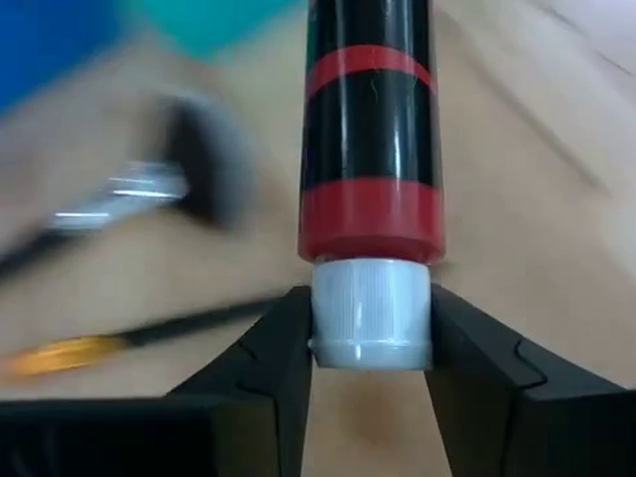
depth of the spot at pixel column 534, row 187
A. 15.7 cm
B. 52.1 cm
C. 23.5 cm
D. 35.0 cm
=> A.
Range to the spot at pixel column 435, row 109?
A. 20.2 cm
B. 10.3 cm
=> B.
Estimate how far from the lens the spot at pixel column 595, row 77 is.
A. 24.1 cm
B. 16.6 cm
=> B.
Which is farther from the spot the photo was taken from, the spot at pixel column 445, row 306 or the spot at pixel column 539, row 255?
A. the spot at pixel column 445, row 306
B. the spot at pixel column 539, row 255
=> B.
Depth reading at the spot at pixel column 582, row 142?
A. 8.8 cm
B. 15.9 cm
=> B.
